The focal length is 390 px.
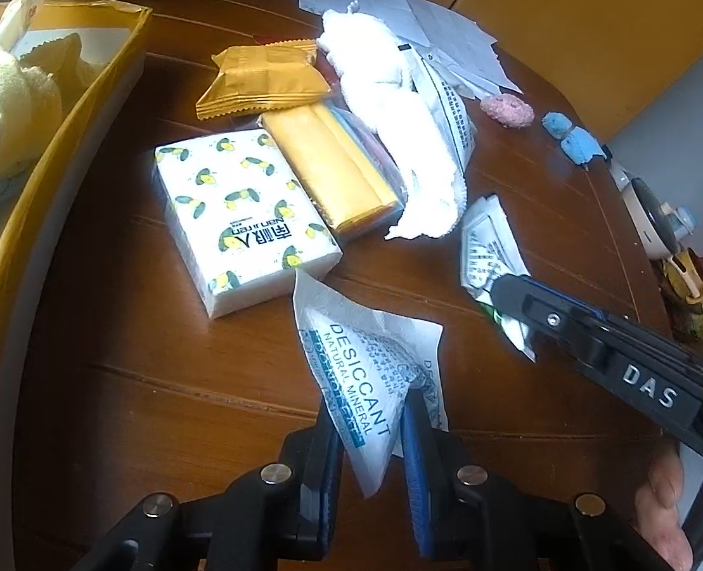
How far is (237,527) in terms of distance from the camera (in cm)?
6.2

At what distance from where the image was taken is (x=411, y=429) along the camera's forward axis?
0.101 meters

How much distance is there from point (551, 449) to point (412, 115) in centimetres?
18.8

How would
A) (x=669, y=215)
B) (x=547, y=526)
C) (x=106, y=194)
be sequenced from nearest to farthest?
(x=547, y=526)
(x=106, y=194)
(x=669, y=215)

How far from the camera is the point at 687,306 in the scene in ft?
3.536

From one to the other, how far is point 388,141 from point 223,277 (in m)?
0.104

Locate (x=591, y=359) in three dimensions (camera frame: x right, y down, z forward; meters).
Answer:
(0.080, 0.024, 0.111)

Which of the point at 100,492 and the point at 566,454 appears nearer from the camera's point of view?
the point at 100,492

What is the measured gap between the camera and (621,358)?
10.2 centimetres

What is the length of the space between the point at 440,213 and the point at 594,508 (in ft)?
0.399

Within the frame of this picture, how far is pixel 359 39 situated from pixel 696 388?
214 mm

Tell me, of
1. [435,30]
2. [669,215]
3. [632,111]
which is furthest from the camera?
[669,215]

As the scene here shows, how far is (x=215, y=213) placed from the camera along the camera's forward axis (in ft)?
0.441

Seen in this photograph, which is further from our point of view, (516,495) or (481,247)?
(481,247)

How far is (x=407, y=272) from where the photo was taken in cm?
19.4

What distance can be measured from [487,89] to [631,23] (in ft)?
1.341

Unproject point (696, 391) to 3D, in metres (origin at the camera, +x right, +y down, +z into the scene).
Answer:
(0.101, 0.031, 0.078)

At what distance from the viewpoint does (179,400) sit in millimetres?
123

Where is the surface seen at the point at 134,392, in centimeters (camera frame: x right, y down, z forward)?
(-7.6, 3.6, 11.7)

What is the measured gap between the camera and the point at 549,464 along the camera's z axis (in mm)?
174

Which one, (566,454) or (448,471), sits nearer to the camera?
(448,471)

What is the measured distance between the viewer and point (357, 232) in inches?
7.01

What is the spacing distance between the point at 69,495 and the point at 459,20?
0.668 meters
